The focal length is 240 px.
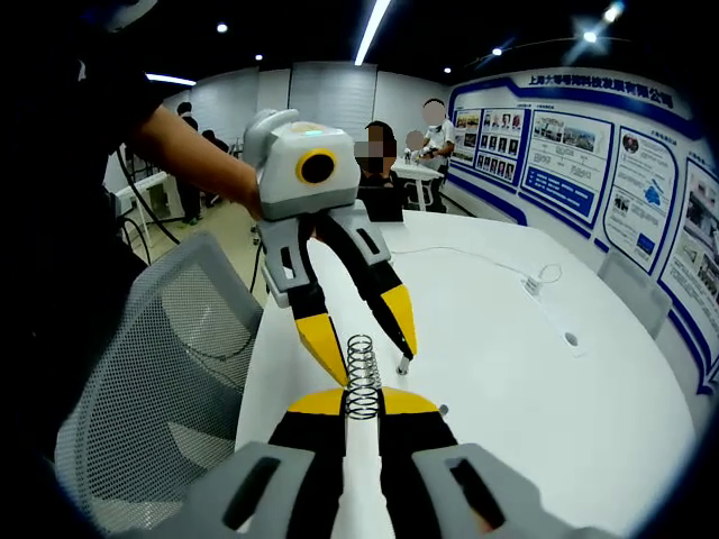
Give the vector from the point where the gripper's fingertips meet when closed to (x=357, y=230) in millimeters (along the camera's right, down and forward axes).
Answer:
(-9, -98, 54)

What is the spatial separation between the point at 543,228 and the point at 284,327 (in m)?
2.80

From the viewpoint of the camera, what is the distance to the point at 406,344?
0.496ft

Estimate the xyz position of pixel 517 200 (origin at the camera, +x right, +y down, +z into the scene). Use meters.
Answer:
(1.953, -0.987, 2.434)

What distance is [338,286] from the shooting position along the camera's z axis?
0.44 meters

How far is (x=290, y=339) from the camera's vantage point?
1.067 feet

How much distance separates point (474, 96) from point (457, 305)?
432.3cm

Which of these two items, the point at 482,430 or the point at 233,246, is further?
the point at 233,246

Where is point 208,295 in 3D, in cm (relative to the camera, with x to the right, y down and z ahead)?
(-22.1, 2.6, 28.4)

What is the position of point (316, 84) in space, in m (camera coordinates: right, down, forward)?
(-0.912, -3.703, 3.339)

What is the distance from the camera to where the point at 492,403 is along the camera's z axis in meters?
0.25

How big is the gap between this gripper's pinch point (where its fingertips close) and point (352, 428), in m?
0.15

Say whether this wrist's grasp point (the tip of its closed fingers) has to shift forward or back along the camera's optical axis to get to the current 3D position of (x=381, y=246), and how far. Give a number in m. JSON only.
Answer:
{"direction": "forward", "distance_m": 0.051}

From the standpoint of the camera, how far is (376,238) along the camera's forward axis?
179 mm

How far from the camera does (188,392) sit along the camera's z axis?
204 millimetres

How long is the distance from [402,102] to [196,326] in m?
5.06

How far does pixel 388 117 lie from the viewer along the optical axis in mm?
3873

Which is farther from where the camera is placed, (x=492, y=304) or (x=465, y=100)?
(x=465, y=100)

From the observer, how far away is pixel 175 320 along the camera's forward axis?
0.22m

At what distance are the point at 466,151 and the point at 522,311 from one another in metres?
4.09

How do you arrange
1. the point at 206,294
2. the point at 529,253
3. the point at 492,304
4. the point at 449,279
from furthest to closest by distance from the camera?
the point at 529,253
the point at 449,279
the point at 492,304
the point at 206,294

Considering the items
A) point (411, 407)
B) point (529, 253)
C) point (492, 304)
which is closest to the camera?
point (411, 407)

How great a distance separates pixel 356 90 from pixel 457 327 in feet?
15.94

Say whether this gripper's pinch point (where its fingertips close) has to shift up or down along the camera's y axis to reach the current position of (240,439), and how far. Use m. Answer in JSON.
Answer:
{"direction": "down", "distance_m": 0.117}

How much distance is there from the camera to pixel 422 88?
3.54 meters

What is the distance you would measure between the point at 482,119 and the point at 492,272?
146.07 inches
